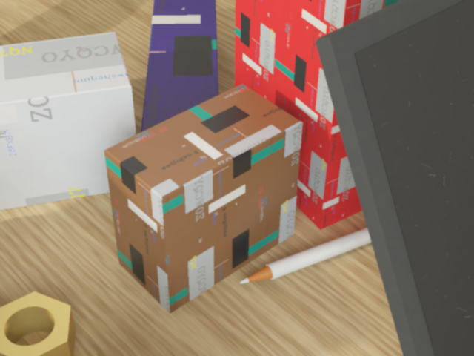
Q1. What is the true 3D distance from the box at (204, 193) to the pen at (311, 256)? In metres, please. Format: JSON
A1. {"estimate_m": 0.089}

Q2. Quick one: depth of the box at (204, 193)? In metres, please. Format: JSON
A2. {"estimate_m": 0.374}

Q3. is the spot at (61, 95) further away than 0.9 metres from cam
Format: JSON
A3. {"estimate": false}

Q4. How far back from the lens is the pen at (311, 256)? In metres, please. Format: JSON
A4. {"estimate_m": 0.432}

Q5. Farther one, the spot at (435, 239) or the spot at (55, 192)? Format: JSON
A5. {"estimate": "spot at (55, 192)"}

Q6. what is distance of the spot at (121, 264) to the camera
In metres, please. Format: JSON
A6. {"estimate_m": 0.434}

